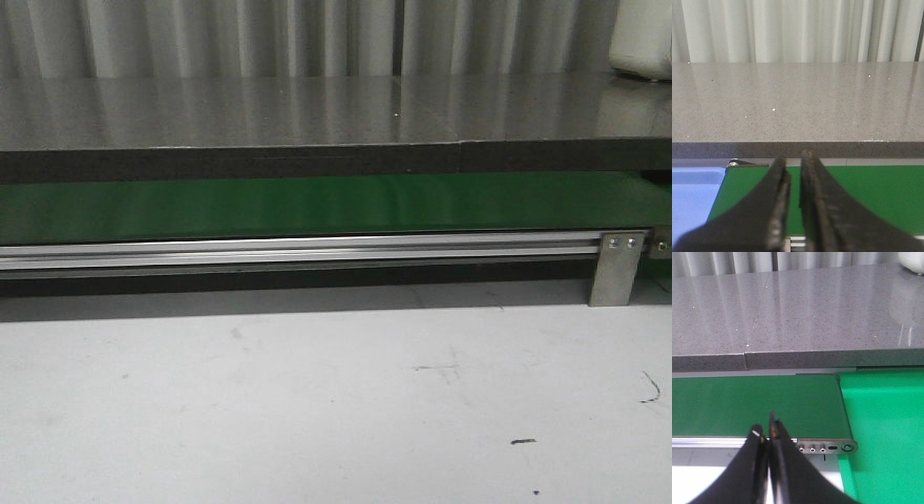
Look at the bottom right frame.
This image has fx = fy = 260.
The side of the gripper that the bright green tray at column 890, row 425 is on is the right.
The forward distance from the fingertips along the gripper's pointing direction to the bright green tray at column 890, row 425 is 29.5 cm.
